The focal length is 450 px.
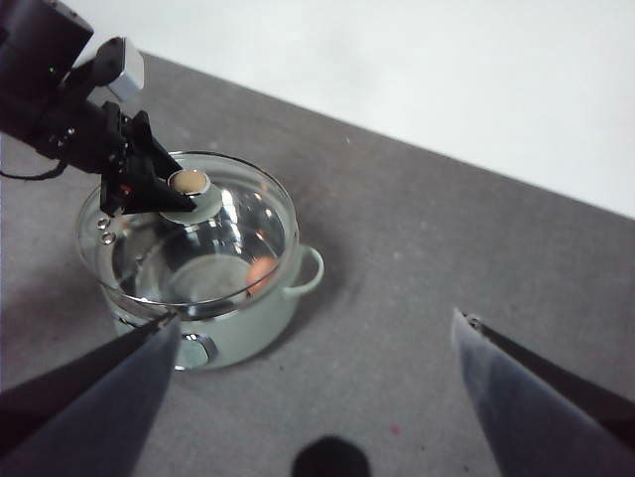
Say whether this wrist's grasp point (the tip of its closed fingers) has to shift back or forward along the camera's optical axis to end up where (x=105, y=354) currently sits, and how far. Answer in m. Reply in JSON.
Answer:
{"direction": "back", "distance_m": 0.037}

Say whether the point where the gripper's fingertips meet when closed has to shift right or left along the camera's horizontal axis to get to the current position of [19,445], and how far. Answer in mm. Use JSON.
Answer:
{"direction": "left", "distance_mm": 46}

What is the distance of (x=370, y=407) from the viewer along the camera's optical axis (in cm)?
55.1

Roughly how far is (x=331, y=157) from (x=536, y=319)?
44.1cm

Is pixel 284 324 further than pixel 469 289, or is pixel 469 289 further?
pixel 469 289

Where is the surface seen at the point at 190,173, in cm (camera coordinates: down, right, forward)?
(-7.3, -15.6, 51.4)

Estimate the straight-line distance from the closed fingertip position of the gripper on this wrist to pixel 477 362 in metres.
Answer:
0.044

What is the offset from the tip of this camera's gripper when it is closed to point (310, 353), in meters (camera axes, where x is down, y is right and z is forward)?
(0.128, -0.020, 0.458)

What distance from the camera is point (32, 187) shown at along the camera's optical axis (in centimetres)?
75.4

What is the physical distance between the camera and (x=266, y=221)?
1.960 feet

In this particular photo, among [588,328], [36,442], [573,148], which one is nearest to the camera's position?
[36,442]

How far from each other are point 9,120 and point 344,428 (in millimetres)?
461

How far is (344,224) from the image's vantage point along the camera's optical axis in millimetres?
738

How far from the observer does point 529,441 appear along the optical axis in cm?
9.6

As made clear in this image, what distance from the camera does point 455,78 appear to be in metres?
0.754

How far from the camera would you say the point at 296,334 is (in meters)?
0.608

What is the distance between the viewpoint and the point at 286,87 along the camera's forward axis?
3.059 feet

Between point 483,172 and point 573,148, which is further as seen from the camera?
point 483,172

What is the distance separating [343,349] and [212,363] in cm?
17.2

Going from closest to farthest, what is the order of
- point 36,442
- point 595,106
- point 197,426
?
point 36,442
point 197,426
point 595,106

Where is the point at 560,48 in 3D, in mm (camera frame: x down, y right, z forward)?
(-272, 338, 647)

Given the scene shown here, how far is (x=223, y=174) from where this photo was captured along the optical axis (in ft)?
1.934

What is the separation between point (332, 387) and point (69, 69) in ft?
1.447

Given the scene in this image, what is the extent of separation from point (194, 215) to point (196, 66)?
0.627 meters

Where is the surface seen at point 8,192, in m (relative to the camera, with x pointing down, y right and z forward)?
(-0.074, -0.526, 0.744)

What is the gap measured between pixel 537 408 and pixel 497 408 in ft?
0.052

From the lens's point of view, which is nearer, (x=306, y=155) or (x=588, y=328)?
(x=588, y=328)
